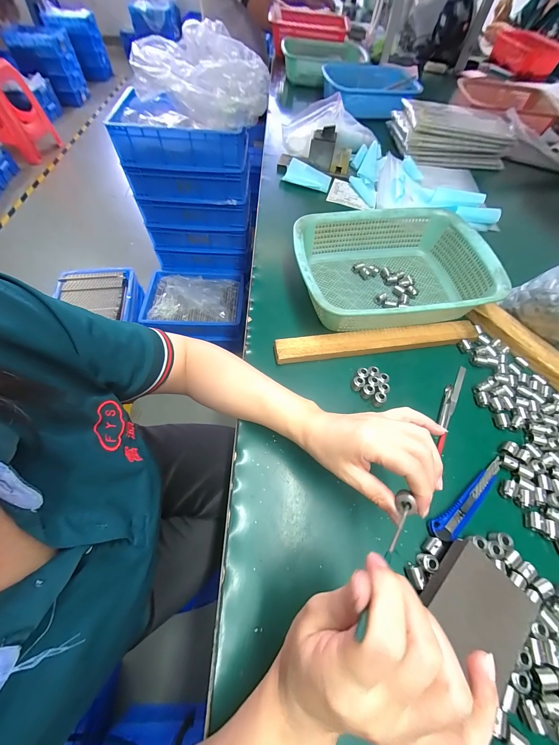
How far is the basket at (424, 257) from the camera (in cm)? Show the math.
Opposite edges: (301, 277), (499, 261)
Actual size parallel to the image plane ≈ 32.3 cm
Apparent size = sqrt((499 - 301)^2 + (277 - 261)^2) = 199 px
Focal length ≈ 270 px
Distance from the camera = focal length * actual size / apparent size = 270 * 32.3 / 199 = 43.8 cm
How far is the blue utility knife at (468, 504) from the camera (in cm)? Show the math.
Opposite edges: (428, 531), (501, 461)
Actual size parallel to the image plane ≈ 11.6 cm
Apparent size = sqrt((501 - 428)^2 + (531 - 461)^2) = 101 px
Distance from the camera = focal length * actual size / apparent size = 270 * 11.6 / 101 = 31.0 cm
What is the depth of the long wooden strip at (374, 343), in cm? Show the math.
Opposite edges: (274, 352), (476, 330)
Actual size parallel to the image plane ≈ 30.8 cm
Apparent size = sqrt((476 - 274)^2 + (352 - 330)^2) = 203 px
Distance from the camera = focal length * actual size / apparent size = 270 * 30.8 / 203 = 41.0 cm
